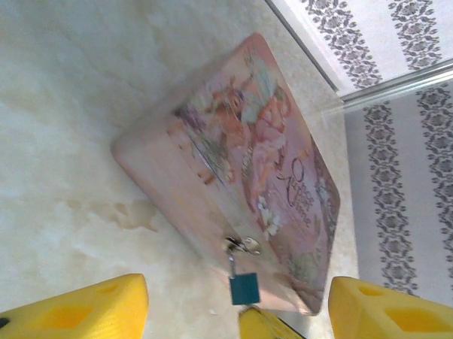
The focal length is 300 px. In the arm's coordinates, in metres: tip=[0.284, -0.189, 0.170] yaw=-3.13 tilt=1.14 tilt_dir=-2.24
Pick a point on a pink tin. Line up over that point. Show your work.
Pink tin: at (248, 174)
Spot straight below the gripper: (34, 284)
Gap right in the picture: about 0.106 m
Gap up in the picture: about 0.087 m
Picture right, in the arm's axes = (cos(yaw), sin(yaw)) = (cos(-3.13), sin(-3.13)) = (-1.000, -0.012)
Picture up, in the arm's axes = (-sin(yaw), cos(yaw)) = (0.012, -1.000)
Move = gap right * picture right + gap up * picture up = 0.106 * (-1.000, -0.012) + 0.087 * (0.012, -1.000) = (-0.105, -0.088) m
New position = tip + move = (0.284, -0.189) + (-0.105, -0.088) = (0.179, -0.277) m
Length of the move = sqrt((-0.105)^2 + (-0.088)^2) = 0.137 m
Lined up before the move (within 0.02 m)? 0.137 >= 0.02, so no
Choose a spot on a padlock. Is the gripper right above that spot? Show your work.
Padlock: at (244, 288)
Spot straight below the gripper: (34, 284)
Gap right in the picture: about 0.134 m
Gap up in the picture: about -0.002 m
Picture right, in the arm's axes = (cos(yaw), sin(yaw)) = (cos(-3.13), sin(-3.13)) = (-1.000, -0.012)
Picture up, in the arm's axes = (-sin(yaw), cos(yaw)) = (0.012, -1.000)
Move = gap right * picture right + gap up * picture up = 0.134 * (-1.000, -0.012) + (-0.002) * (0.012, -1.000) = (-0.134, 0.000) m
New position = tip + move = (0.284, -0.189) + (-0.134, 0.000) = (0.150, -0.189) m
Length of the move = sqrt((-0.134)^2 + 0.000^2) = 0.134 m
Lined up (within 0.02 m)? 0.134 >= 0.02, so no
